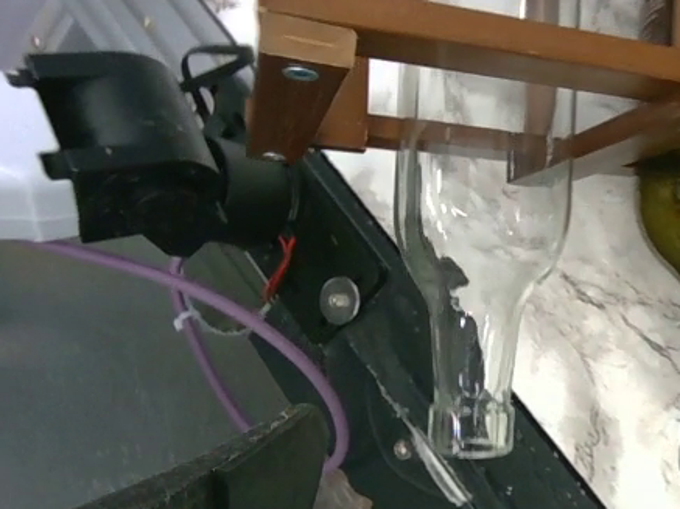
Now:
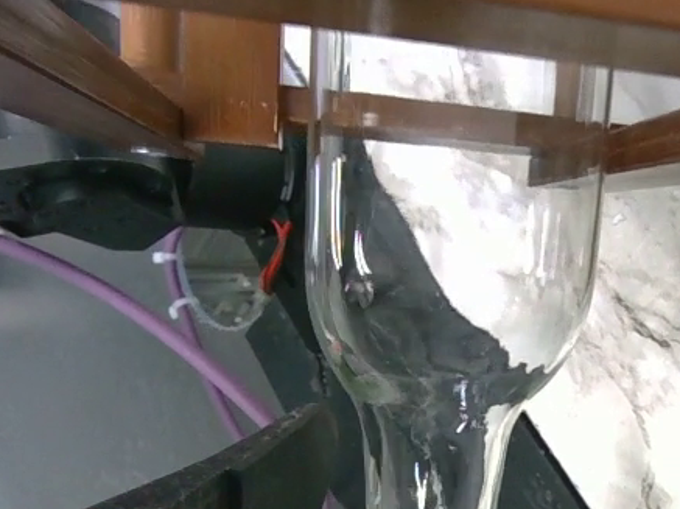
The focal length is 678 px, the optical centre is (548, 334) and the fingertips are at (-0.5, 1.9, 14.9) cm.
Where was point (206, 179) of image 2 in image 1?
[236, 197]
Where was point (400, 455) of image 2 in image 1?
[447, 335]
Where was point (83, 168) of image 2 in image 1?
[177, 171]
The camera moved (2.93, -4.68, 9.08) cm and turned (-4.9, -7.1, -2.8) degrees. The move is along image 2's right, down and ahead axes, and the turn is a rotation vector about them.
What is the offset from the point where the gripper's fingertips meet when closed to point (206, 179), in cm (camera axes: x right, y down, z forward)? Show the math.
In image 1: (236, 197)
Lens distortion: small
Corrected for the turn = (236, 197) rotated by (4.9, 7.1, 2.8) degrees = (335, 131)
Shift in x = 335 − 206 = 129 px
Pixels from centre = 335 − 548 = -213 px
Depth = (focal length × move right − pixels from centre × move ahead) / shift = (678 × 2.93 − (-213) × 9.08) / 129 = (1986.54 − (-1934.04)) / 129 = 3920.58 / 129 = 30.4 cm
Right of the camera ≈ -15.5 cm
Down from the camera ≈ -7.0 cm
Offset = (right, down, depth) − fingertips = (-15.5, -7.0, 30.4) − (-0.5, 1.9, 14.9) = (-15.0, -8.9, 15.5) cm
Would the fingertips close on that exact spot? no
